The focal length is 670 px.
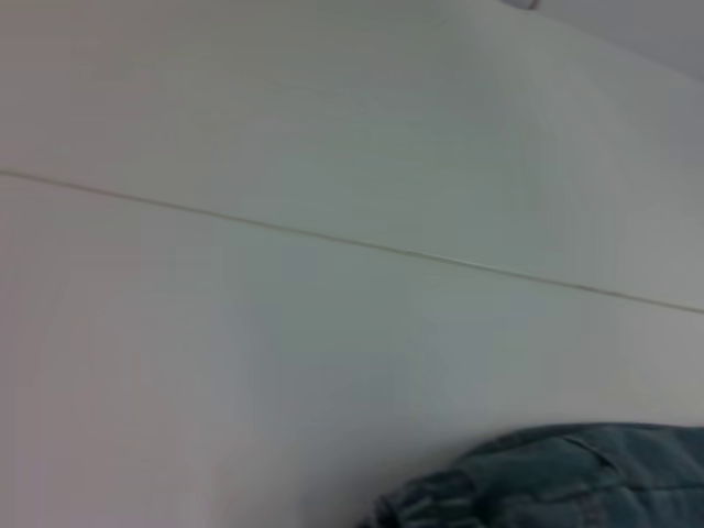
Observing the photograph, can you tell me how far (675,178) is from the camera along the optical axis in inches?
29.16

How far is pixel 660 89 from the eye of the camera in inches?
38.57

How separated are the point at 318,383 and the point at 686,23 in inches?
38.65

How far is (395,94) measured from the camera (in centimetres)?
58.3

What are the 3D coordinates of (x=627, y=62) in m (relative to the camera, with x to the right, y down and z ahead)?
(0.422, -0.306, 1.009)

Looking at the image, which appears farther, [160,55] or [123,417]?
[160,55]

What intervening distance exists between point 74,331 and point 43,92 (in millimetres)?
170

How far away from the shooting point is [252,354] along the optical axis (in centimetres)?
31.1

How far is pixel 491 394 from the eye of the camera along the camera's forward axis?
36.3cm

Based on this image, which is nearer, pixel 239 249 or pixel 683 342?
pixel 239 249

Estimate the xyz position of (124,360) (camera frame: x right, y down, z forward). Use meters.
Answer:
(-0.091, 0.039, 0.280)

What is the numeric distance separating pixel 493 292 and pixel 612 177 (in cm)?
30.2

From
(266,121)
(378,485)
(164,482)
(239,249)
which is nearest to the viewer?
(164,482)

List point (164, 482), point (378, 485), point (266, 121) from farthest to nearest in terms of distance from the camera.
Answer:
point (266, 121), point (378, 485), point (164, 482)

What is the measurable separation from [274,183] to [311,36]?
0.23 metres

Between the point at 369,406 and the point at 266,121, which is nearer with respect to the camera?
the point at 369,406

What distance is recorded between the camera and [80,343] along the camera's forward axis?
27.7 centimetres

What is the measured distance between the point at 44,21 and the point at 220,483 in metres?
0.33

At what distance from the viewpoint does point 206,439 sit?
0.27m

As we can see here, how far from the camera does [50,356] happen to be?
10.50 inches

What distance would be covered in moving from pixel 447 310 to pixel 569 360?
8.6 centimetres

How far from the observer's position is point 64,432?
0.25m

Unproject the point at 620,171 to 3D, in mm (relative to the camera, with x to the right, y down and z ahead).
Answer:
(280, -98, 686)
